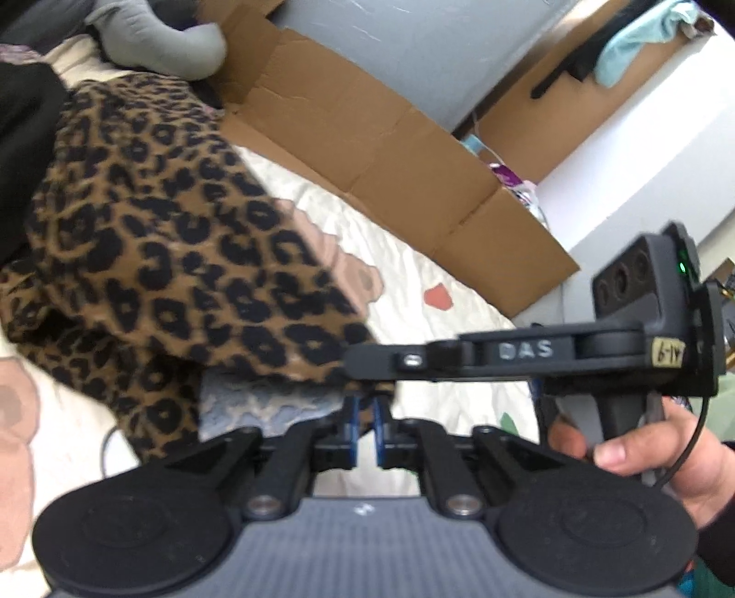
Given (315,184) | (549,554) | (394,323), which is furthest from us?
(315,184)

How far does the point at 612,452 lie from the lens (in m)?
0.13

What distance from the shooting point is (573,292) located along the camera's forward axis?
0.64 m

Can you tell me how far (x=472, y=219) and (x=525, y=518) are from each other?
0.60m

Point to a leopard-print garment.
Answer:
(184, 239)

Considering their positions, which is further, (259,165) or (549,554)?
(259,165)

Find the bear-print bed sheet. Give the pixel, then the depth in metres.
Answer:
[414, 257], 0.615 metres

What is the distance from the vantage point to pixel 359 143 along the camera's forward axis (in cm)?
60.7

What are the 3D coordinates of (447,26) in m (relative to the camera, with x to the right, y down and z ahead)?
(0.143, -0.546, 0.467)

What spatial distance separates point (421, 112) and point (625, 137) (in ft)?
1.67

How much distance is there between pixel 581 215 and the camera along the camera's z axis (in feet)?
1.97

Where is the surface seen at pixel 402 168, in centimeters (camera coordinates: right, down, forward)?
(5.9, -27.7, 60.4)

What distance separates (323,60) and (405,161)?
272 mm

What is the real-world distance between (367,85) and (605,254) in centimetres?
57.0

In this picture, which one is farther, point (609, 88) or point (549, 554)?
point (609, 88)

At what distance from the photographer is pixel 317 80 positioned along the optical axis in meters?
0.56

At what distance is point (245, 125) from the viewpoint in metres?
0.62

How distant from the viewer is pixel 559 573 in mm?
37

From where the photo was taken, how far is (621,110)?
1.980 ft
